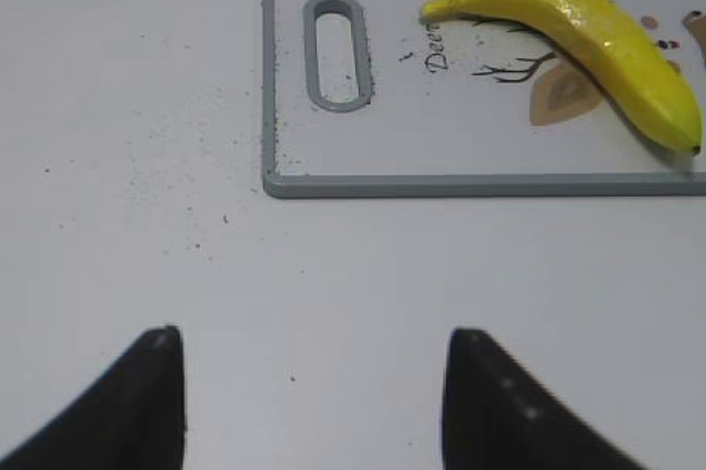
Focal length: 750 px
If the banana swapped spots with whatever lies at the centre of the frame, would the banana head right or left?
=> Left.
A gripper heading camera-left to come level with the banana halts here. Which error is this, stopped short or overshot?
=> Overshot.
